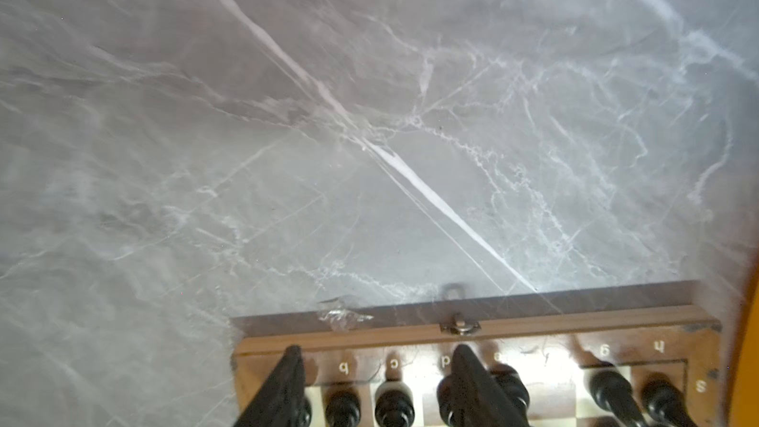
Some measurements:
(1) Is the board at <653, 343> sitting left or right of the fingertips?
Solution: Right!
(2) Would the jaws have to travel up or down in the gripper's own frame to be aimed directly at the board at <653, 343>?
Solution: It's down.
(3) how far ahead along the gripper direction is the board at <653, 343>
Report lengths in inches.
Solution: Looks like 1.7 inches.
